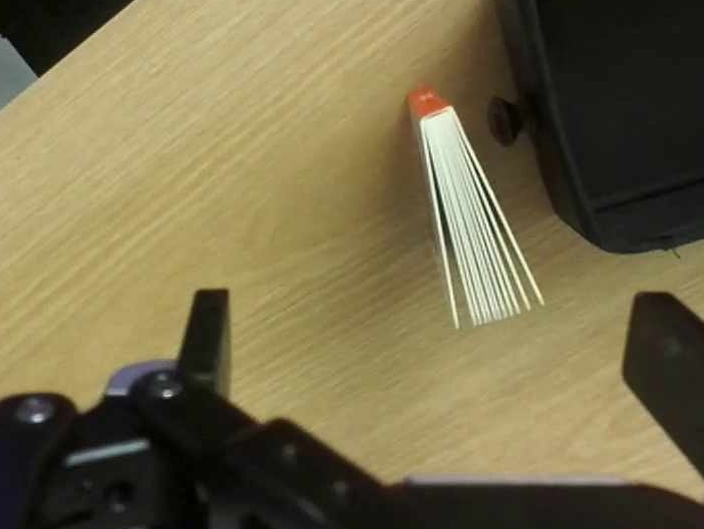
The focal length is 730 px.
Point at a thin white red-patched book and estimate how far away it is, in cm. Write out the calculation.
Location: (477, 246)
Endpoints: (446, 102), (500, 319)
Apparent span = √((500 − 446)² + (319 − 102)²) = 224 px
Real span ≈ 8.9 cm
Depth = focal length × real span ÷ apparent span = 730 × 8.9 ÷ 224 = 29.0 cm
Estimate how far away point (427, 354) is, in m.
0.401
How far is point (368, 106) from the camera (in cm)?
37.1
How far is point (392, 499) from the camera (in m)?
0.084
